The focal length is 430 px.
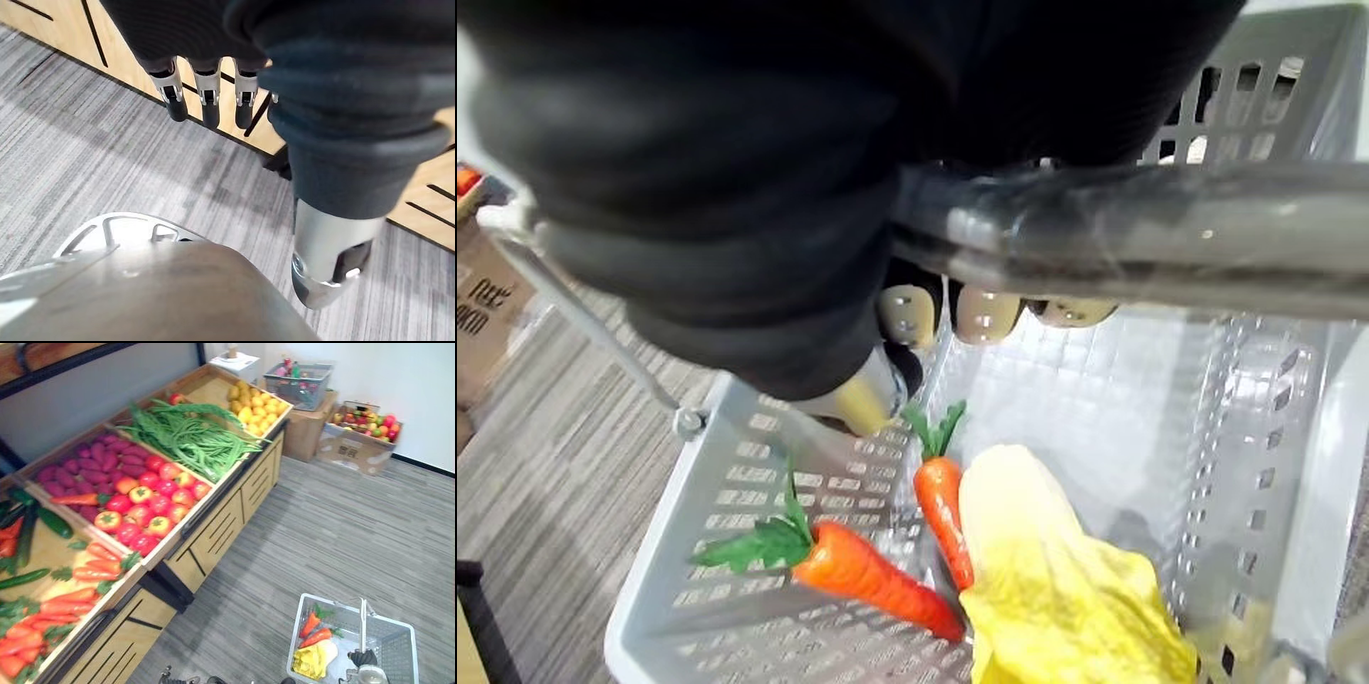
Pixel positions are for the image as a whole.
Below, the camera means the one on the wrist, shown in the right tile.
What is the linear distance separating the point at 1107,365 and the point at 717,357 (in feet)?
1.060

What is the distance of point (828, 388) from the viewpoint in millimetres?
84

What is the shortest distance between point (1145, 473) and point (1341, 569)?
0.198m

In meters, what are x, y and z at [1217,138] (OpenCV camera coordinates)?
(0.183, -0.128, 0.248)

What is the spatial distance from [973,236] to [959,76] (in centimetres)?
2.0

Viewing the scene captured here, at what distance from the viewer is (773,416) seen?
24.9 cm

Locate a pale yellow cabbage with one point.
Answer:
(1062, 600)

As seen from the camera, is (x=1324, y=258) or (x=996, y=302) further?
(x=996, y=302)

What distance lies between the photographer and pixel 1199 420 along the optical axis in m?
0.288

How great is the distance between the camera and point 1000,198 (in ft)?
0.200

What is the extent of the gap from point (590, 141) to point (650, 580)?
22.2cm

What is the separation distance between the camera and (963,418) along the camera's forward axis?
0.364 m

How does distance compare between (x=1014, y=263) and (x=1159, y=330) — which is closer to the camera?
(x=1014, y=263)

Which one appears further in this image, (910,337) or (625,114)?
(910,337)

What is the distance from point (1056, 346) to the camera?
1.154ft

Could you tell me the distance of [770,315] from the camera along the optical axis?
0.206ft

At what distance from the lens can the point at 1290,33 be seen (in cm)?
19.2

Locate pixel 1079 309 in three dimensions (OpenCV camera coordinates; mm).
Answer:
(39, -11, 93)
